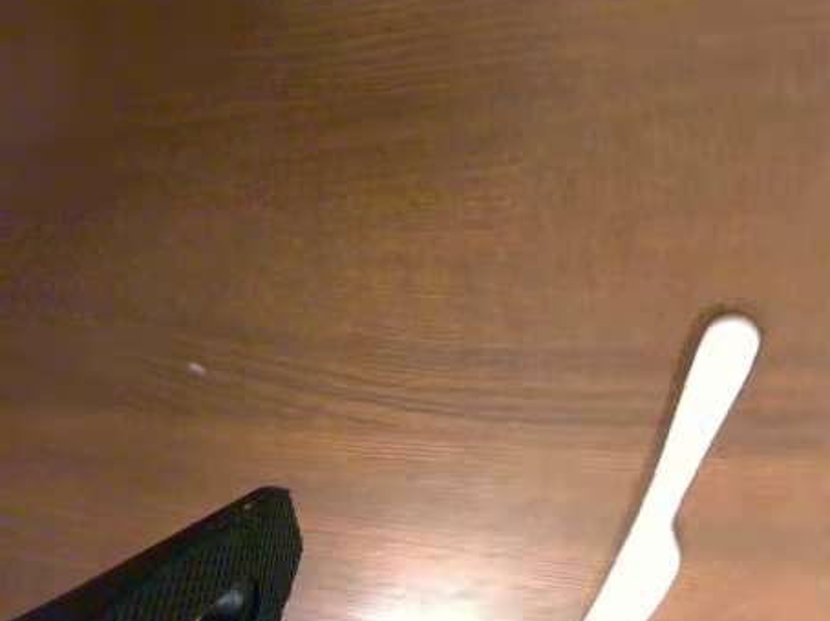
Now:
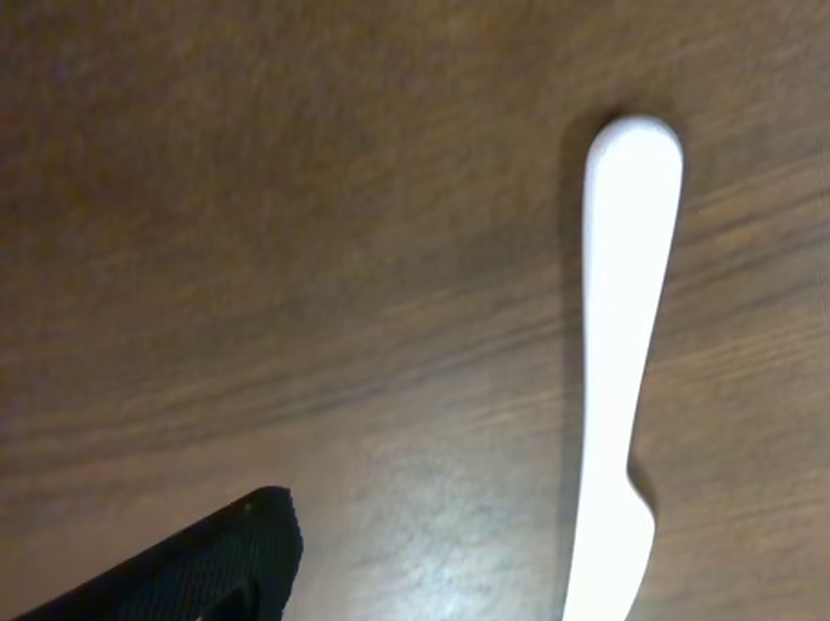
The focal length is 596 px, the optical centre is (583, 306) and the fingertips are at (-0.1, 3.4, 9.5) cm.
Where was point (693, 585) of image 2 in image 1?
out of view
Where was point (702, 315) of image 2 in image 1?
[748, 439]
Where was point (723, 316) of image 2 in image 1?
[761, 444]
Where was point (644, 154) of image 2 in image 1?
[738, 338]
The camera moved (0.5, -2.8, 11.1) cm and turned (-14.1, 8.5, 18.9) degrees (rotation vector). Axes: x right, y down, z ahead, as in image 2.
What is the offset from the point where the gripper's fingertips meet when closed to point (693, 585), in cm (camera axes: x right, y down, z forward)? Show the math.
In image 1: out of view, so can't triangulate
Depth by eye ≈ 18.0 cm
Right of the camera = (x − centre x) × depth ÷ focal length = (693 − 583) × 18.0 ÷ 596 = 3.3 cm
Down from the camera = (y − centre y) × depth ÷ focal length = (585 − 306) × 18.0 ÷ 596 = 8.4 cm
Offset = (right, down, depth) − fingertips = (3.3, 8.4, 18.0) − (-0.1, 3.4, 9.5) = (3.4, 5.0, 8.5) cm
Would the fingertips close on that exact spot? no
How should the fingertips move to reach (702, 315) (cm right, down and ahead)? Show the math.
In image 1: (748, 439)
Lens distortion: small
With the camera's turn undone = (748, 439) rotated by (14.1, -8.5, -18.9) degrees = (664, 247)
Parallax in y = 247 − 315 = -68 px
Pixels from centre = 247 − 306 = -59 px
Depth = (focal length × move down − pixels from centre × move ahead) ÷ parallax = (596 × (-2.8) − (-59) × 11.1) ÷ (-68) = (-1668.8 − (-654.9)) ÷ (-68) = -1013.9 ÷ (-68) = 14.9 cm
Right of the camera = (x − centre x) × depth ÷ focal length = (702 − 583) × 14.9 ÷ 596 = 3.0 cm
Down from the camera = (y − centre y) × depth ÷ focal length = (315 − 306) × 14.9 ÷ 596 = 0.2 cm
Offset = (right, down, depth) − fingertips = (3.0, 0.2, 14.9) − (-0.1, 3.4, 9.5) = (3.1, -3.2, 5.4) cm
Would the fingertips close on that exact spot? no
